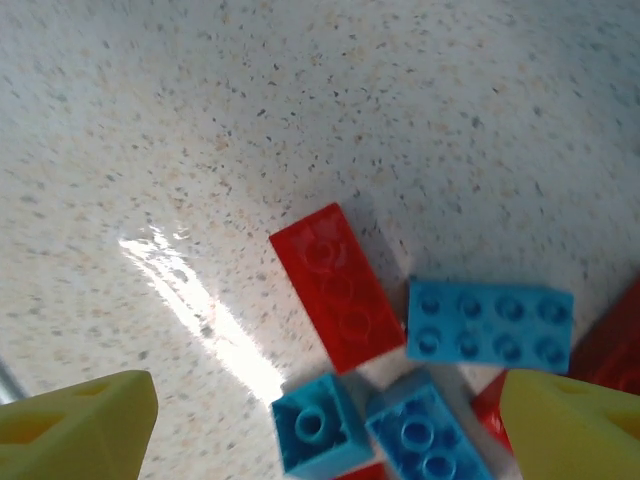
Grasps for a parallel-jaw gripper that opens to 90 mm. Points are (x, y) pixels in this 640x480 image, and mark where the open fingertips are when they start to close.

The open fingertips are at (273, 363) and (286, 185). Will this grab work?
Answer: No

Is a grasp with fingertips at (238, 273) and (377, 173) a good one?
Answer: No

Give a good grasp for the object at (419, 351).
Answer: [[287, 339], [426, 236]]

